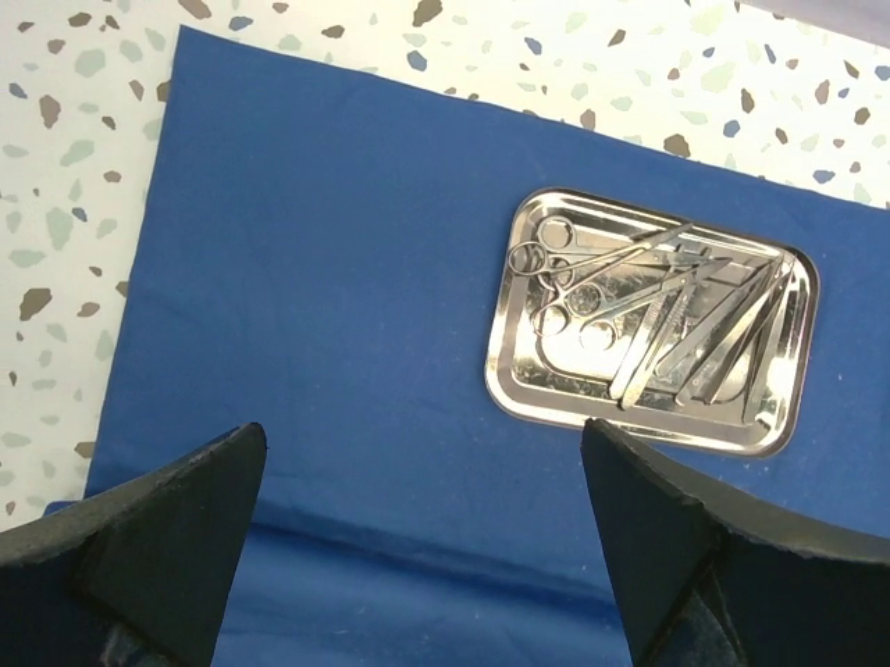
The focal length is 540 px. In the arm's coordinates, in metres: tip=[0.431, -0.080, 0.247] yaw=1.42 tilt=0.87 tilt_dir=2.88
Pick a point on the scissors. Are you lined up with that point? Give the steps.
Scissors: at (563, 306)
Going straight down, the gripper lands at: (392, 379)
Offset right in the picture ~ 0.121 m
Offset up in the picture ~ 0.052 m
Picture right, in the arm's axes = (cos(yaw), sin(yaw)) = (cos(1.42), sin(1.42)) = (0.150, 0.989)
Picture up, in the arm's axes = (-sin(yaw), cos(yaw)) = (-0.989, 0.150)
Move = offset right * picture right + offset up * picture up = 0.121 * (0.150, 0.989) + 0.052 * (-0.989, 0.150) = (-0.033, 0.127) m
New position = tip + move = (0.431, -0.080) + (-0.033, 0.127) = (0.398, 0.047) m
Distance to move = sqrt((-0.033)**2 + 0.127**2) = 0.131 m
Lined up (within 0.02 m)? 0.131 >= 0.02, so no
